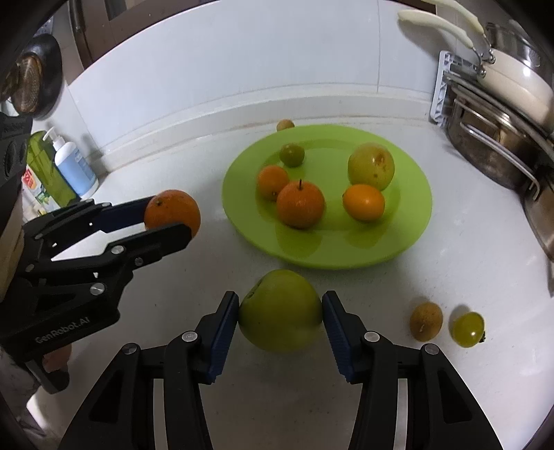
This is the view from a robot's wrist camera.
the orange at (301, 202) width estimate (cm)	3.9
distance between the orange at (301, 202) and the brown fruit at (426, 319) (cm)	12.6
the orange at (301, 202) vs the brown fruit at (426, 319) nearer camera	brown fruit
